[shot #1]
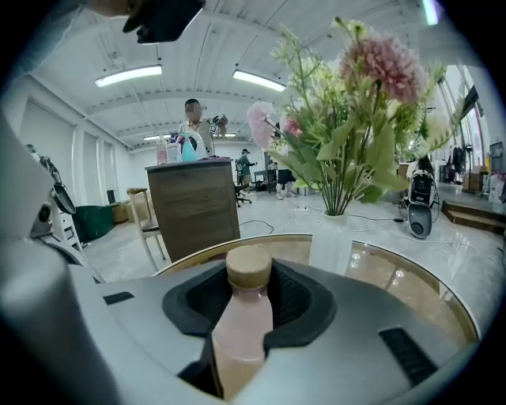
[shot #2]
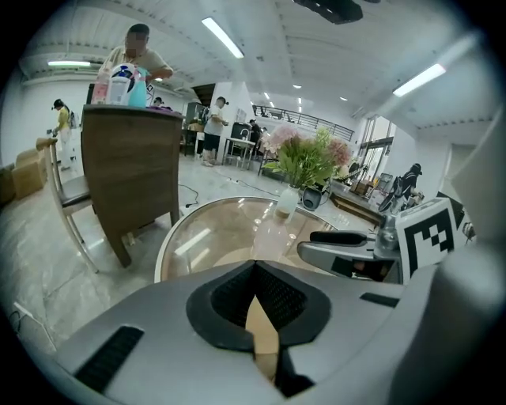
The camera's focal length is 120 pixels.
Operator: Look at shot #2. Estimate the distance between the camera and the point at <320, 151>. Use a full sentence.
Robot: Measured from the camera, the point at <320, 151> is 26.2 cm away.
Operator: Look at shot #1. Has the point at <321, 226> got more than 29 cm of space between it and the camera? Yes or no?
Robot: no
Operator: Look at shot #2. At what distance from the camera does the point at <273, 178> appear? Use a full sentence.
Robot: The point at <273, 178> appears at a camera distance of 313.8 cm.
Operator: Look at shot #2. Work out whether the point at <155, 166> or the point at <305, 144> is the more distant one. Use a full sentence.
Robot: For the point at <155, 166> versus the point at <305, 144>, the deeper object is the point at <155, 166>.
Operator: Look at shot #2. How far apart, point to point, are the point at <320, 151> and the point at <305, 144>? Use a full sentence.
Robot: Measured in 3D, the distance from the point at <320, 151> to the point at <305, 144> is 4.2 cm.
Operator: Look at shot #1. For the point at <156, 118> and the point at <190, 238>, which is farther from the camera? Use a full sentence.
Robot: From the camera's viewpoint, the farther of the point at <156, 118> and the point at <190, 238> is the point at <156, 118>.
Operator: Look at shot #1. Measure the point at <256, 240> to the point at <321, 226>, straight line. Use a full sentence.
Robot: The Euclidean distance from the point at <256, 240> to the point at <321, 226> measures 24.9 cm.
